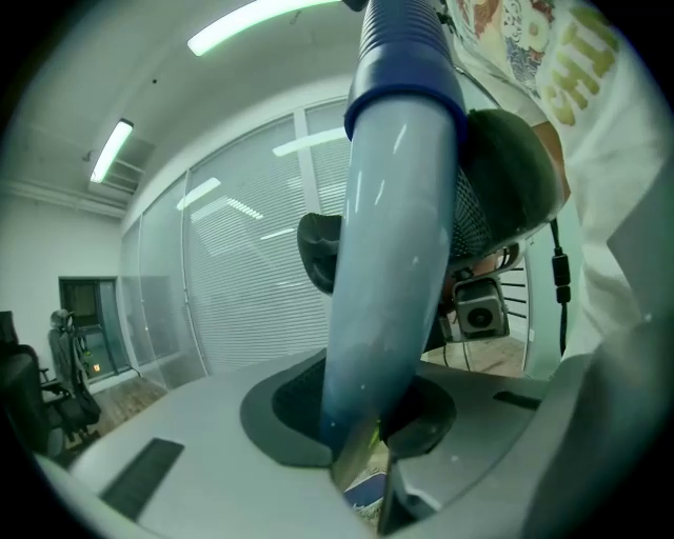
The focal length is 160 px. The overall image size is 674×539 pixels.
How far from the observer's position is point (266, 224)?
3.084ft

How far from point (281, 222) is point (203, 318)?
3.315ft

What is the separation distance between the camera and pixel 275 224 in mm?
931

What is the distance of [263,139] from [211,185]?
0.586 metres

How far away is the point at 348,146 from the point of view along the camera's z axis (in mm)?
877

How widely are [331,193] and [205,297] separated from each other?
3.955ft

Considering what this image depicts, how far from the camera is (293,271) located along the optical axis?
91.0cm

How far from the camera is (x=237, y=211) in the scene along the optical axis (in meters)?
0.975

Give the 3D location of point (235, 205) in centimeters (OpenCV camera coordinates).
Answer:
(-77.1, -46.0, 97.9)

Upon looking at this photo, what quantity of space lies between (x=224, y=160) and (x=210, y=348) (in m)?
1.594

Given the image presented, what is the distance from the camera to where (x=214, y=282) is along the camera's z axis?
0.992 meters

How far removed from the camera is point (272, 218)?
93.5 centimetres

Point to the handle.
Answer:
(390, 264)

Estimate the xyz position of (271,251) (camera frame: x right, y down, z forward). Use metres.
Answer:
(-0.438, -0.113, 0.933)

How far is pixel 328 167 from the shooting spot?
2.920 ft
